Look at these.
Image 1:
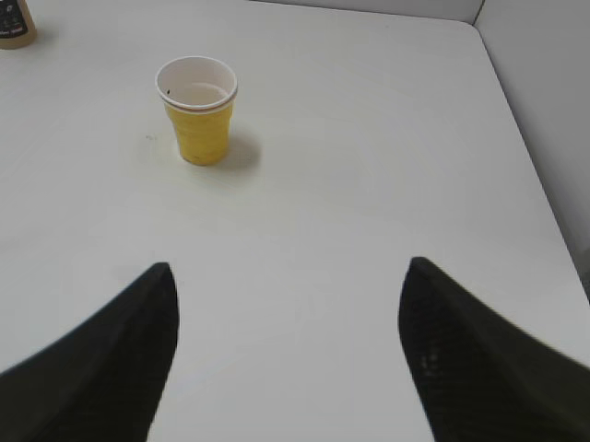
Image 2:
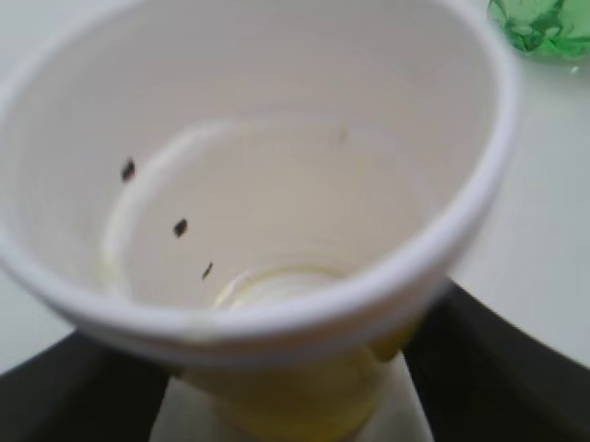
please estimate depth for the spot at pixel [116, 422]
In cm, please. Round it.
8 centimeters
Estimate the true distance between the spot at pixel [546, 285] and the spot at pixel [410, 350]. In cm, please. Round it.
5 centimeters
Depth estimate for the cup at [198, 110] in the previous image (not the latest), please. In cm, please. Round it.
38 centimeters
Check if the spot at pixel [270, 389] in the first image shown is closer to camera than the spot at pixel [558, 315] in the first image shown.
yep
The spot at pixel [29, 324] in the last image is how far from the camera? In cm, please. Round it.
13 centimeters
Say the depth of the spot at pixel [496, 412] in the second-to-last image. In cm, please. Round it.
7 centimeters
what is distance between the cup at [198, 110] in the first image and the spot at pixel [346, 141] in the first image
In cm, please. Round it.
17 centimeters
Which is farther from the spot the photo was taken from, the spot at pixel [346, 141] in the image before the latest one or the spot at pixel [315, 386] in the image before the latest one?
the spot at pixel [346, 141] in the image before the latest one
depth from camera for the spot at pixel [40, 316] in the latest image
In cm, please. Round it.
14 centimeters
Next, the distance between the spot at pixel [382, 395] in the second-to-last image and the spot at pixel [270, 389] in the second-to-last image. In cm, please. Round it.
8 centimeters
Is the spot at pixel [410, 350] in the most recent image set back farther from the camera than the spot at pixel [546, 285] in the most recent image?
nope
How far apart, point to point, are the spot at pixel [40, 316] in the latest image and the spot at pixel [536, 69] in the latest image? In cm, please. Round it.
22 centimeters
